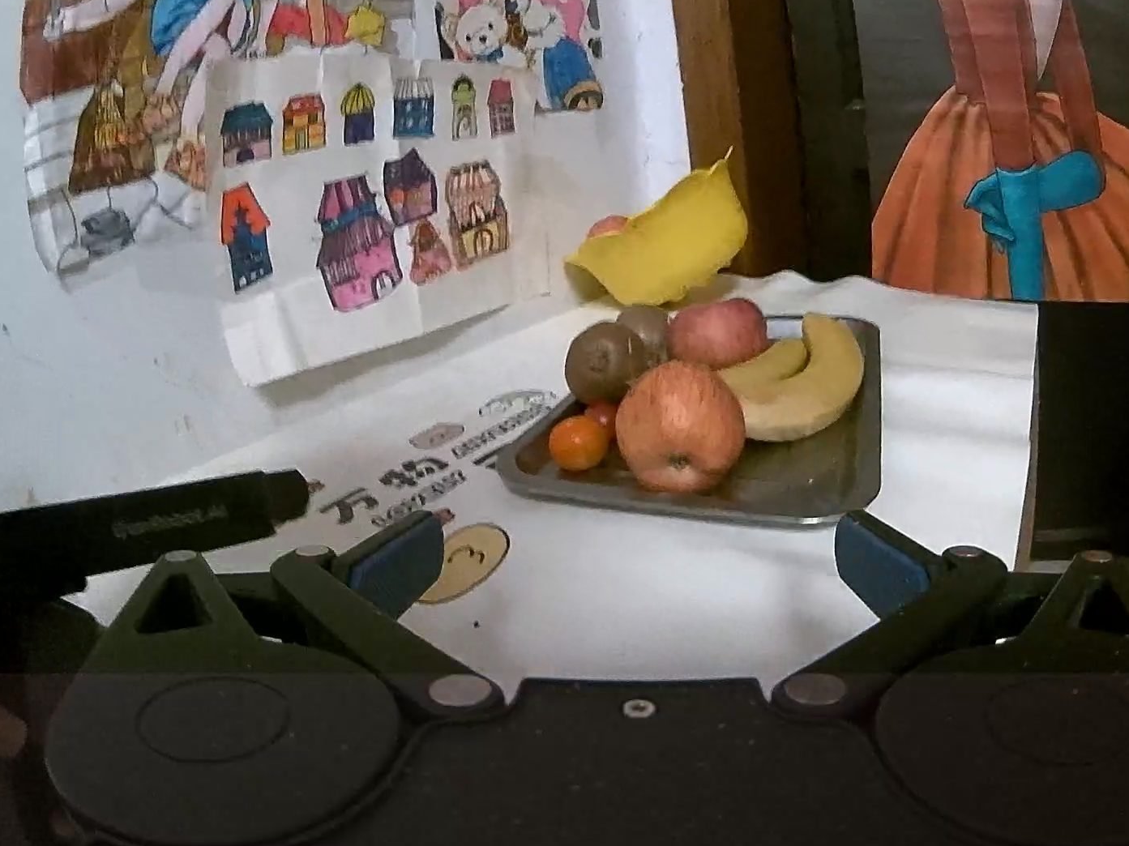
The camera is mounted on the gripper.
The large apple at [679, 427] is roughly 6.2 centimetres across.
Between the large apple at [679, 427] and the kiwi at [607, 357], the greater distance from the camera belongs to the kiwi.
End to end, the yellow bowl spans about 16.9 centimetres.
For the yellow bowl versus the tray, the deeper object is the yellow bowl.
